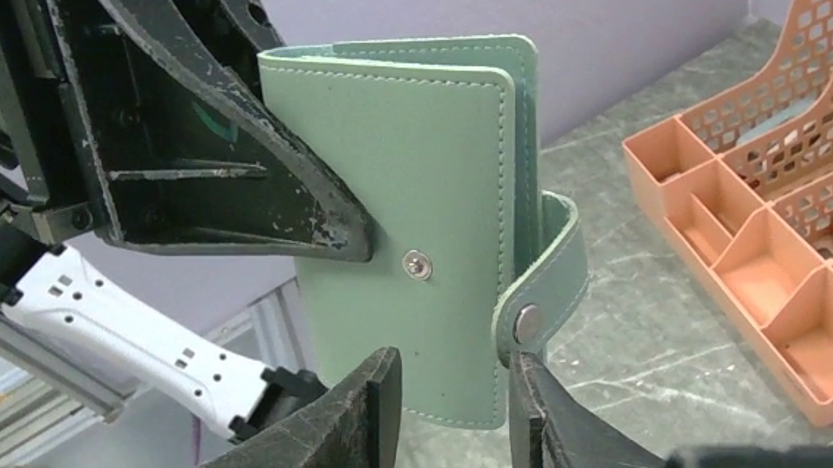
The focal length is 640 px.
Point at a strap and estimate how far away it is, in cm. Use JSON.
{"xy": [543, 295], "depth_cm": 16.1}
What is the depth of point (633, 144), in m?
0.68
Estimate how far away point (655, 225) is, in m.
0.71
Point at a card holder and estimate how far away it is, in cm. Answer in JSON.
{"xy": [409, 109], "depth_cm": 15.9}
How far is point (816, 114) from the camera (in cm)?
62.4
